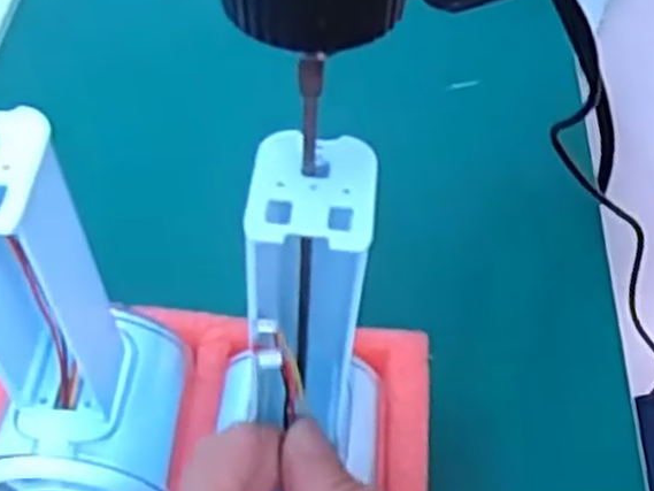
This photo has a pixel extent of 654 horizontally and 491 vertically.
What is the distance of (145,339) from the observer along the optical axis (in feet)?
0.895

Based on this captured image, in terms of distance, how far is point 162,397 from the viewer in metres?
0.270

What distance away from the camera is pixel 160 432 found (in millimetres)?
263

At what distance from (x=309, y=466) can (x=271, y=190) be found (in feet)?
0.265

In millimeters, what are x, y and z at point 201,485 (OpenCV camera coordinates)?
(-28, 55, 199)

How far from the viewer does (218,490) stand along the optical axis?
0.656 ft

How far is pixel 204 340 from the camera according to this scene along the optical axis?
295 mm

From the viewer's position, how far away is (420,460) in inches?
11.11

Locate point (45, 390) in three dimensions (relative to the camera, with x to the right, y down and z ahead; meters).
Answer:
(-0.080, 0.041, 0.251)

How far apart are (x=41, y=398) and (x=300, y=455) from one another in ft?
0.258

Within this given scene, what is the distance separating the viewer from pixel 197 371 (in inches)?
11.41

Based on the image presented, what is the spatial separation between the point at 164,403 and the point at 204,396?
20mm

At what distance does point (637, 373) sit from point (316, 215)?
410mm

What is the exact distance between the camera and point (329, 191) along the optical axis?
184mm

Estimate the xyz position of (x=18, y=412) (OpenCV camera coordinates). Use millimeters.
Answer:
(-87, 47, 249)

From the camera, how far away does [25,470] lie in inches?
9.51
